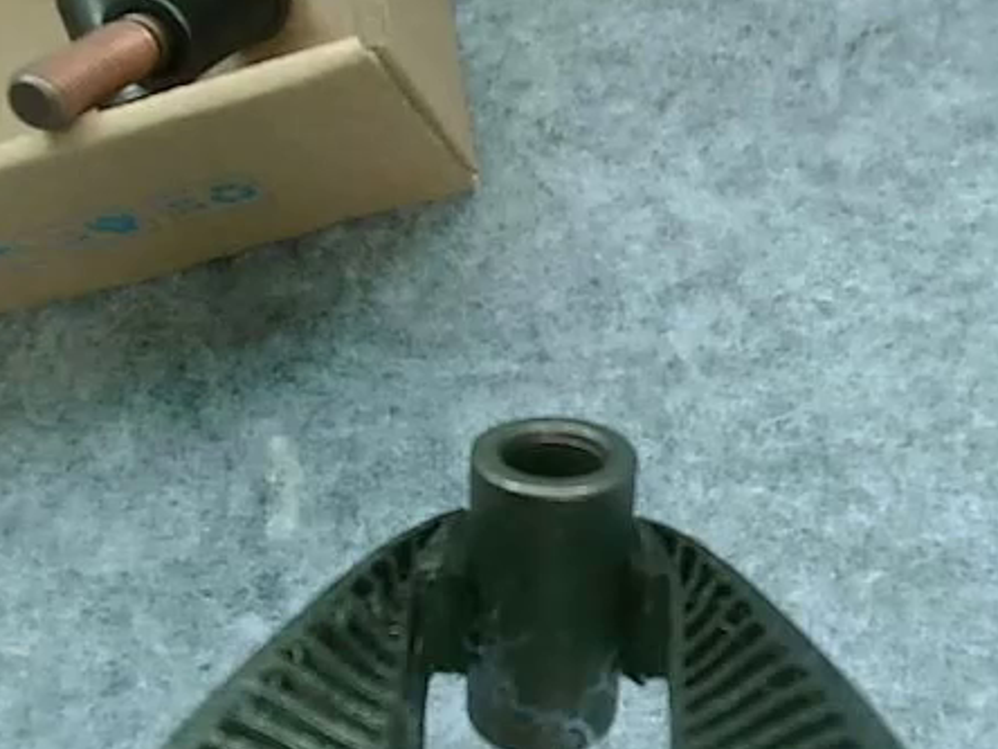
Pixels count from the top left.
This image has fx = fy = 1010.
Determine the physical width of the copper bolt seen at (124,50).
A. 0.4 inches
B. 0.8 inches
A
